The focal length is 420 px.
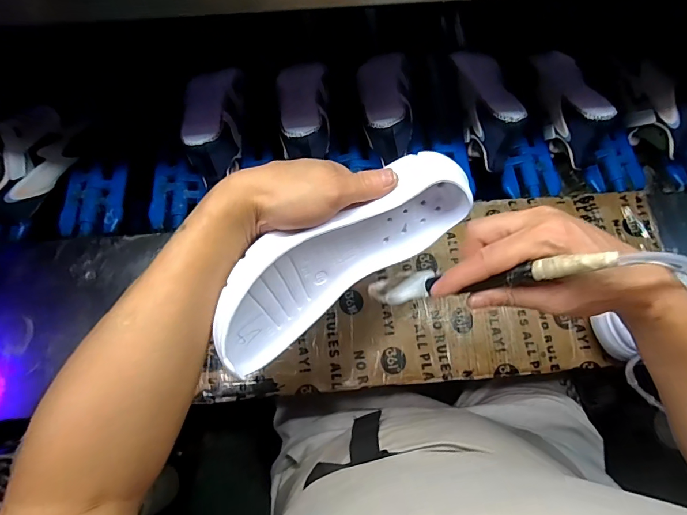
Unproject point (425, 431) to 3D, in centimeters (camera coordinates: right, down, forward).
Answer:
(8.5, 17.9, 42.4)

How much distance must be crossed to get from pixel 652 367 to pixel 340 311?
34.3 cm

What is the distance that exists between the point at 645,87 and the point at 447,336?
537 mm

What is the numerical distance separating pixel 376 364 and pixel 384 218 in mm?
237

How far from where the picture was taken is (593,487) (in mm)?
267

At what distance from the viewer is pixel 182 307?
28.4cm

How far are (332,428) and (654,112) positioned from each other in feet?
2.267

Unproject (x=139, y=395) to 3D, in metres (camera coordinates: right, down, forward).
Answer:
(-0.132, 0.090, 0.275)

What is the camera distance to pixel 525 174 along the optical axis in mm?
665

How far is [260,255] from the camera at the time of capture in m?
0.319

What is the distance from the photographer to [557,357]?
53.4 centimetres

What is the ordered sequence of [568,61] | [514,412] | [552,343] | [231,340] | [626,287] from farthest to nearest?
[568,61] → [514,412] → [552,343] → [231,340] → [626,287]

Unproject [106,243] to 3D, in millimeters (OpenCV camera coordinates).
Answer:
(-335, -19, 604)

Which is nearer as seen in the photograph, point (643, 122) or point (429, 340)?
point (429, 340)

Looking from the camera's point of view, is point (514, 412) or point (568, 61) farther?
point (568, 61)

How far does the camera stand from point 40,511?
248 mm

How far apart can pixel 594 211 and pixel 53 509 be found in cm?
67.4

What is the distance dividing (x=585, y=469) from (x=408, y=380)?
0.250m

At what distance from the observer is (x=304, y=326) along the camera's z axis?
1.225 ft

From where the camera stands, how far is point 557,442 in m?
0.572

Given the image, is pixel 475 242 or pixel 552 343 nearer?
pixel 475 242

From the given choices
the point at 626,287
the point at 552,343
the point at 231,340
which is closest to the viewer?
the point at 626,287

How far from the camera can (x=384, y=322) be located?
0.552 metres
